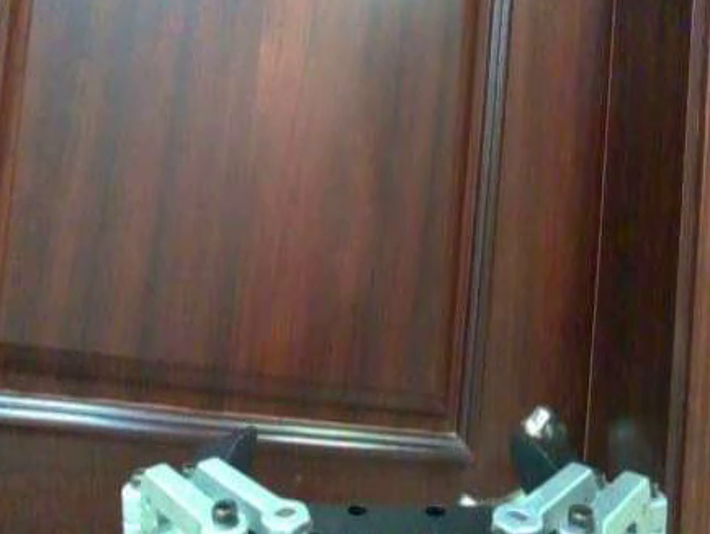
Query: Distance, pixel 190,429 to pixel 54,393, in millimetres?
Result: 104 mm
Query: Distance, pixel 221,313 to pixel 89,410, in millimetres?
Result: 114 mm
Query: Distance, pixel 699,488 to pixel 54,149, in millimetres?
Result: 541 mm
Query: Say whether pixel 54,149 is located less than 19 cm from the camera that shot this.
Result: no
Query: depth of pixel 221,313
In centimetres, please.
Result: 43.8 cm
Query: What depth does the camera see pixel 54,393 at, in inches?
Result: 16.0 in
